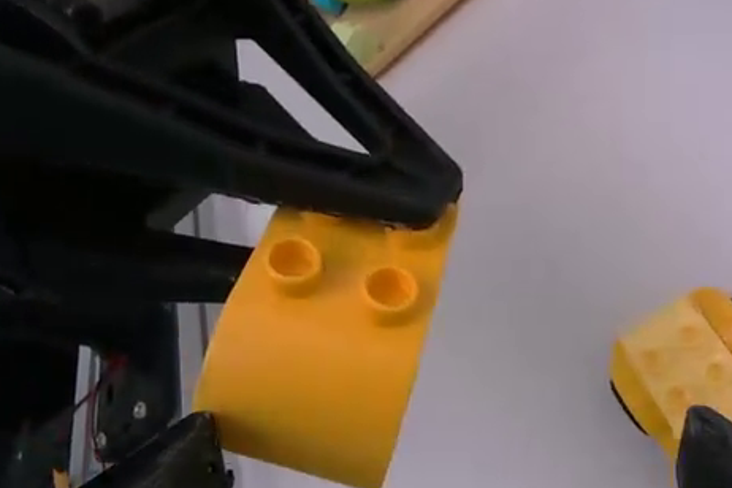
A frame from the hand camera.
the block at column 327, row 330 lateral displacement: 19mm left
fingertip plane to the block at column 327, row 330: 7mm
